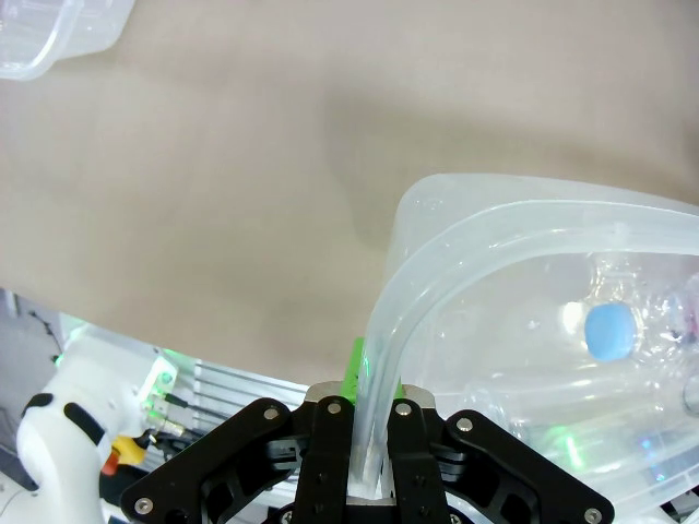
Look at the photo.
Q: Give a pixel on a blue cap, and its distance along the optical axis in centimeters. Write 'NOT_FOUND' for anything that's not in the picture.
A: (608, 330), 26.1 cm
